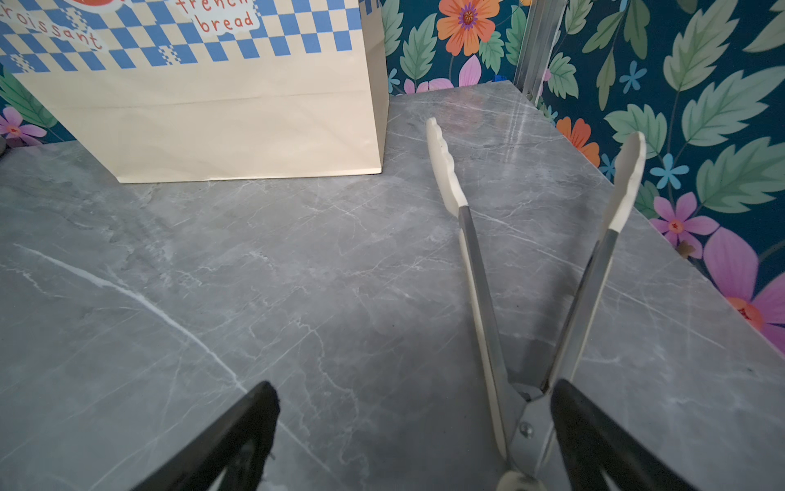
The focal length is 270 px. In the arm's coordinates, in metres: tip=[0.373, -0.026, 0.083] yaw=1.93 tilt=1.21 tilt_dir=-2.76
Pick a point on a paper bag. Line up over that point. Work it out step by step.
Paper bag: at (192, 89)
Where the gripper would land: (415, 435)
Offset right in the picture: about -0.172 m
Offset up in the picture: about 0.205 m
Picture right, in the arm's axes = (cos(yaw), sin(yaw)) = (cos(1.93), sin(1.93)) = (-0.352, 0.936)
Picture up, in the arm's axes = (-sin(yaw), cos(yaw)) = (-0.936, -0.352)
Move = offset right * picture right + offset up * picture up = -0.172 * (-0.352, 0.936) + 0.205 * (-0.936, -0.352) = (-0.131, -0.233) m
Target = tip + move = (0.373, -0.026) + (-0.131, -0.233) = (0.242, -0.259) m
Length of the move = sqrt((-0.131)^2 + (-0.233)^2) = 0.267 m
Lined up already (within 0.02 m)? 0.267 >= 0.02, so no
